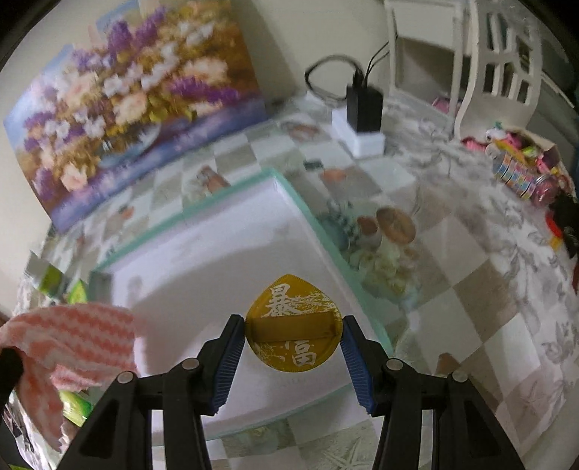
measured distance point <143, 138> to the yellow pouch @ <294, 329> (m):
0.456
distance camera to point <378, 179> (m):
0.277
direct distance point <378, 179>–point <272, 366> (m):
0.254
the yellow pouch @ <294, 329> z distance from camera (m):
0.111
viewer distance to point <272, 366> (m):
0.106
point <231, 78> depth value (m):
0.352
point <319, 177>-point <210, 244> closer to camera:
point <210, 244>
